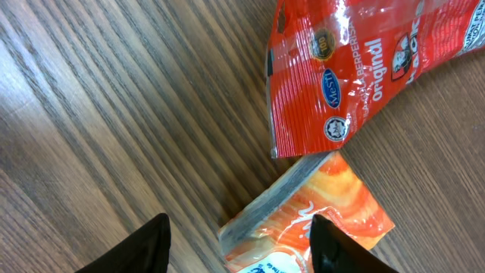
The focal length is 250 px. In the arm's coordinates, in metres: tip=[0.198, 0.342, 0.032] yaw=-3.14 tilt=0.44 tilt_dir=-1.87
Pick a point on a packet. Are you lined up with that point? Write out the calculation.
Packet: pixel (352, 48)
Where the gripper would land: (229, 196)
Gap right in the image ≈ 0.041 m
Gap up in the image ≈ 0.069 m
Image right, in the arm's axes = (cos(yaw), sin(yaw)) = (cos(-3.14), sin(-3.14)) = (-1.000, -0.002)
Image up, in the arm's axes = (-sin(yaw), cos(yaw)) = (0.002, -1.000)
Move = gap right × image right + gap up × image up = 0.041 × (-1.000, -0.002) + 0.069 × (0.002, -1.000) = (-0.041, -0.069) m
Target = tip + move = (0.198, 0.342) + (-0.041, -0.069) = (0.157, 0.273) m
Length of the move = √((-0.041)² + (-0.069)²) = 0.080 m
Lined up (within 0.02 m)? 0.080 ≥ 0.02, so no
